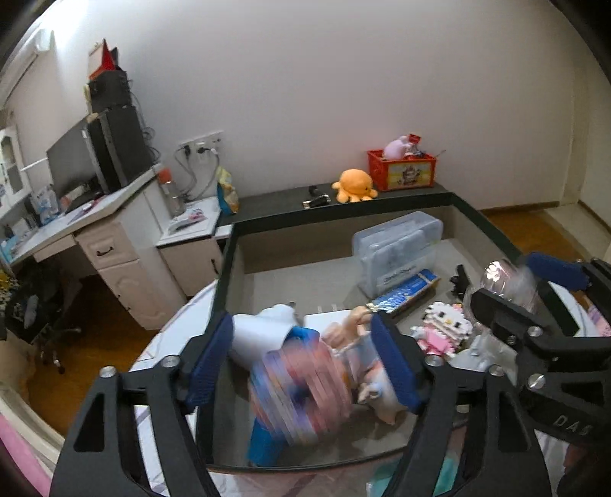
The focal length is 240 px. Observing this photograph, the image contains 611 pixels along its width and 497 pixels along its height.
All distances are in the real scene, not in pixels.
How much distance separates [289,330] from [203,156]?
3.862 ft

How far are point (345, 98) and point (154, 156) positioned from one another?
41.00 inches

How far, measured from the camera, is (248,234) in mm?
256

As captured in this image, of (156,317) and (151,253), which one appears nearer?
(151,253)

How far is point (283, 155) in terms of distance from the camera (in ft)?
3.741

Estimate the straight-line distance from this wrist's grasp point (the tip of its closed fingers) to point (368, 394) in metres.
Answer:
0.063

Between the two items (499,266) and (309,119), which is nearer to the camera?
(499,266)

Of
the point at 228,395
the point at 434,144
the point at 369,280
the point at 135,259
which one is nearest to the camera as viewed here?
the point at 228,395

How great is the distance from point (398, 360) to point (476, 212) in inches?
8.98

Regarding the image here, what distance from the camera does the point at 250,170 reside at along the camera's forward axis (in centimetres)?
117.0

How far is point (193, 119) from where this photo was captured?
96.3 cm

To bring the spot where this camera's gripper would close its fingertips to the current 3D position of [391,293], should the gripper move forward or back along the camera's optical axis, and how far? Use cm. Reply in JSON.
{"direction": "forward", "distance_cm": 6.2}

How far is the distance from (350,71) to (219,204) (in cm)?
93.5

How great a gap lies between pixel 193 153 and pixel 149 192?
31.1 cm

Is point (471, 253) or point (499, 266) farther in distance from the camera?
point (471, 253)

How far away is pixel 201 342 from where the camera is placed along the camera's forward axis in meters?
0.083

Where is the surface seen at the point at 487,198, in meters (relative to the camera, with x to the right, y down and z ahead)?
(1.502, -0.424, 1.400)

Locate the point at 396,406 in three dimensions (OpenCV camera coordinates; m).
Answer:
(0.056, 0.090, 0.106)

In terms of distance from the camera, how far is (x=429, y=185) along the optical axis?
1071 mm

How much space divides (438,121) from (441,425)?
59.96 inches

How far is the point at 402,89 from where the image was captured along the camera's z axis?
3.128 feet

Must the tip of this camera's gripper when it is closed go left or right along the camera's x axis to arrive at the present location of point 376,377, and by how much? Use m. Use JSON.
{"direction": "right", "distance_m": 0.045}

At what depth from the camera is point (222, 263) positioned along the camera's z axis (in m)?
0.203

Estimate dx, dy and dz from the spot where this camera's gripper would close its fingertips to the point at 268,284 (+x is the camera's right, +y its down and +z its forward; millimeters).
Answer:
(-33, 0, 118)

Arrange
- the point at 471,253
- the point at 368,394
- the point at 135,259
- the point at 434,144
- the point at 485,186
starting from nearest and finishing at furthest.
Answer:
the point at 368,394 < the point at 471,253 < the point at 135,259 < the point at 434,144 < the point at 485,186

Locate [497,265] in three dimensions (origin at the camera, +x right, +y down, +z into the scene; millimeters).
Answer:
(180, 12, 159)

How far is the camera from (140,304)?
94.3cm
